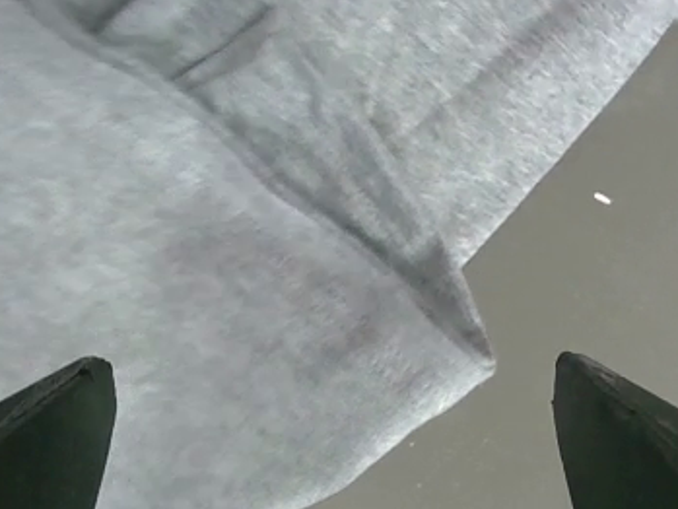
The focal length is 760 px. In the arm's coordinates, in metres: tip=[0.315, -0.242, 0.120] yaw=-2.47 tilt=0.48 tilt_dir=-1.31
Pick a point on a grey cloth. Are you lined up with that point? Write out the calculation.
Grey cloth: at (218, 173)
Going straight down, the gripper lands at: (275, 225)
Offset right in the image: about -0.015 m
Offset up in the image: about 0.016 m
Image right, in the arm's axes = (cos(yaw), sin(yaw)) = (cos(-2.47), sin(-2.47)) = (-0.783, -0.622)
Image up, in the arm's axes = (-sin(yaw), cos(yaw)) = (0.622, -0.783)
Move = offset right * image right + offset up * image up = -0.015 * (-0.783, -0.622) + 0.016 * (0.622, -0.783) = (0.022, -0.003) m
New position = tip + move = (0.315, -0.242) + (0.022, -0.003) = (0.337, -0.245) m
Length of the move = sqrt(0.022^2 + (-0.003)^2) = 0.022 m
Lined up (within 0.02 m)? 0.022 >= 0.02, so no
